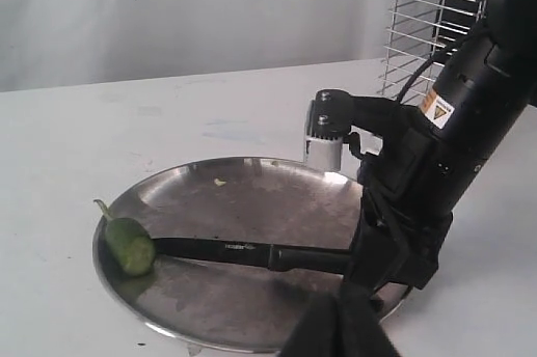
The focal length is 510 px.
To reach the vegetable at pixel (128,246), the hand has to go left.
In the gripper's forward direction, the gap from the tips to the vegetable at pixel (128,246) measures 25.0 centimetres.
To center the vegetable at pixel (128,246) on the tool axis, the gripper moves 15.4 centimetres left and 10.2 centimetres down.
